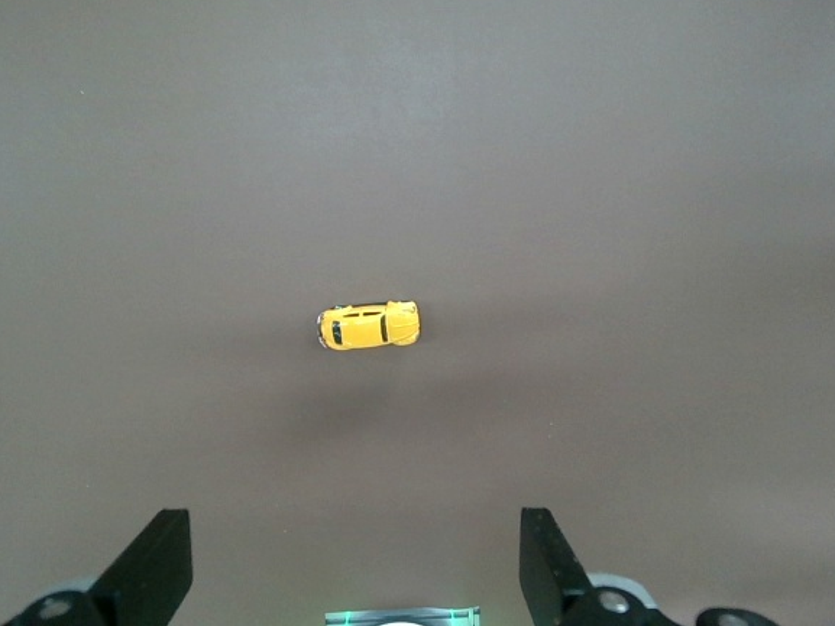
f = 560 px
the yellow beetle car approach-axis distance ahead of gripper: 17 inches
